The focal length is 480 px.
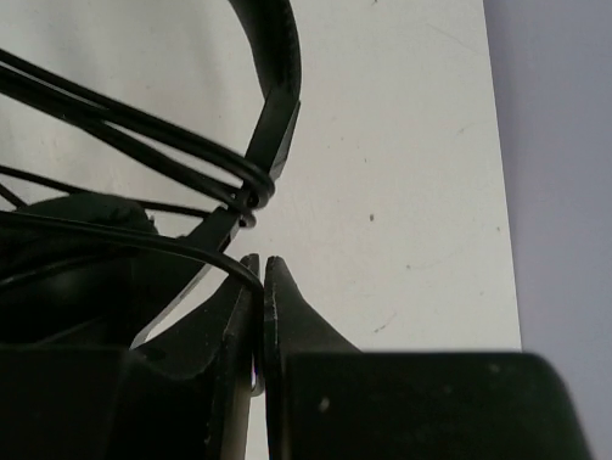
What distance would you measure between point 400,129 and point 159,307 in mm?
385

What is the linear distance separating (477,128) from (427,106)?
0.279 ft

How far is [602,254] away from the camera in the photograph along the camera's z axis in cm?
52.4

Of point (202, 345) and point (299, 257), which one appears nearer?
point (202, 345)

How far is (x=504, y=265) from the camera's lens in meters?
0.597

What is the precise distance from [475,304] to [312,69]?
336 mm

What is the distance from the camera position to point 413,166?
19.45 inches

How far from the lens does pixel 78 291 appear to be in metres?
0.135

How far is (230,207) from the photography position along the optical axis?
0.149m

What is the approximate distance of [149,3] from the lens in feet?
1.086

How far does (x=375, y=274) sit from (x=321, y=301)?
0.068m

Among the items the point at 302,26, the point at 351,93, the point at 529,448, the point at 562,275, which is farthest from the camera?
the point at 562,275

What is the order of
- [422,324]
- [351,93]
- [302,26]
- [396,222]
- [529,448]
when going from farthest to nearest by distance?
1. [422,324]
2. [396,222]
3. [351,93]
4. [302,26]
5. [529,448]

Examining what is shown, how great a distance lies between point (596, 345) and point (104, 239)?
0.593 metres

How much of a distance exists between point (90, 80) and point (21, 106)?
0.047m

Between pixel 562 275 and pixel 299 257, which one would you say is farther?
pixel 562 275

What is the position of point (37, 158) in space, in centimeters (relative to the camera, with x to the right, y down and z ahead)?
(-17.5, -4.6, 29.8)

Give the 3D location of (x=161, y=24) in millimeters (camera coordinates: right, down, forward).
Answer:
(-106, -150, 337)

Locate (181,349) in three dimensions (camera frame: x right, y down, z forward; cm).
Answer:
(-2.0, 1.9, 7.7)

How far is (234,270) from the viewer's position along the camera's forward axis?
12.5cm

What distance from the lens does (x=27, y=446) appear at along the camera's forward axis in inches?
1.19

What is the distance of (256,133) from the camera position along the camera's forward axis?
147 millimetres

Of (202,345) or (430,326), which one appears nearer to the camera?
(202,345)
